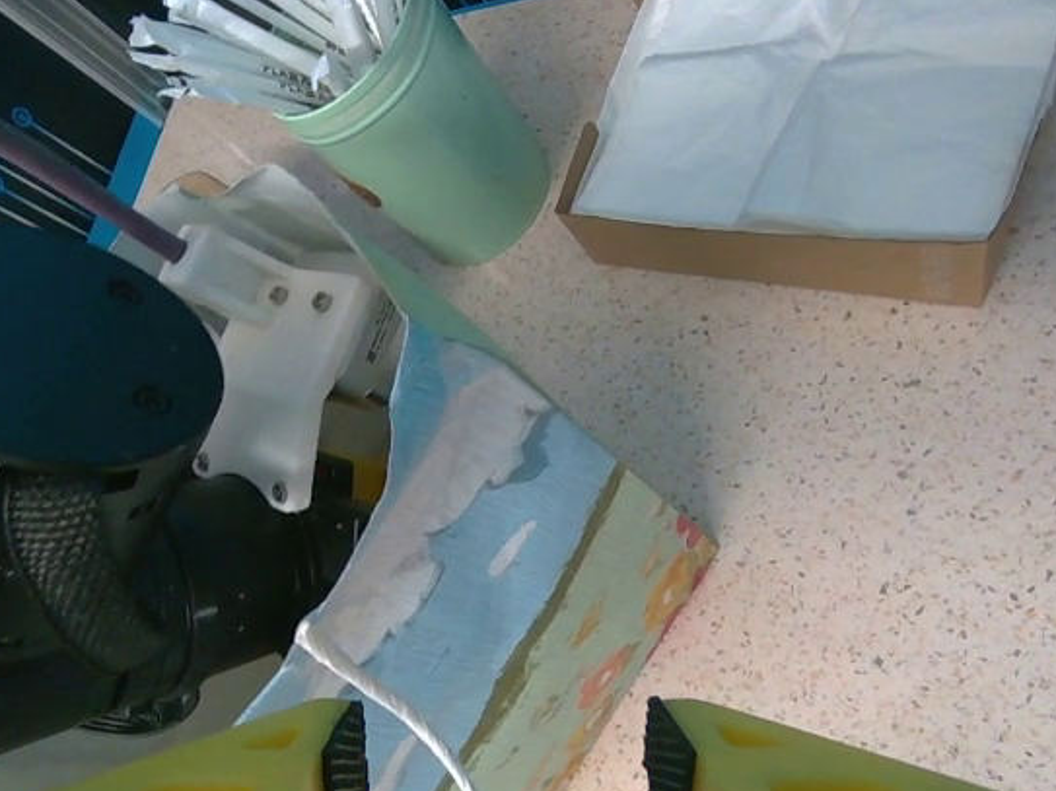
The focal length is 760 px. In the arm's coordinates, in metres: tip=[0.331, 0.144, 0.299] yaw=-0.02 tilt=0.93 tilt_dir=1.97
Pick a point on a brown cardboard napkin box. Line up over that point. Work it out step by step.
Brown cardboard napkin box: at (928, 271)
Spot straight below the gripper: (821, 739)
Offset right in the picture ≈ 0.077 m
Offset up in the picture ≈ 0.193 m
Picture right, in the arm's axes = (cos(yaw), sin(yaw)) = (cos(-0.02), sin(-0.02)) = (1.000, -0.020)
Picture up, in the arm's axes = (-sin(yaw), cos(yaw)) = (0.020, 1.000)
Move = offset right × picture right + offset up × picture up = 0.077 × (1.000, -0.020) + 0.193 × (0.020, 1.000) = (0.081, 0.191) m
New position = tip + move = (0.331, 0.144) + (0.081, 0.191) = (0.412, 0.335) m
Length of the move = √(0.081² + 0.191²) = 0.207 m
Lined up before the move (within 0.02 m)? 0.207 ≥ 0.02, so no
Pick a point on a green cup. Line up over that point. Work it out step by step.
Green cup: at (426, 135)
Spot straight below the gripper: (821, 739)
Offset right in the picture ≈ -0.138 m
Offset up in the picture ≈ 0.304 m
Picture right, in the arm's axes = (cos(yaw), sin(yaw)) = (cos(-0.02), sin(-0.02)) = (1.000, -0.020)
Picture up, in the arm's axes = (-sin(yaw), cos(yaw)) = (0.020, 1.000)
Move = offset right × picture right + offset up × picture up = -0.138 × (1.000, -0.020) + 0.304 × (0.020, 1.000) = (-0.132, 0.307) m
New position = tip + move = (0.331, 0.144) + (-0.132, 0.307) = (0.199, 0.451) m
Length of the move = √((-0.132)² + 0.307²) = 0.334 m
Lined up before the move (within 0.02 m)? 0.334 ≥ 0.02, so no
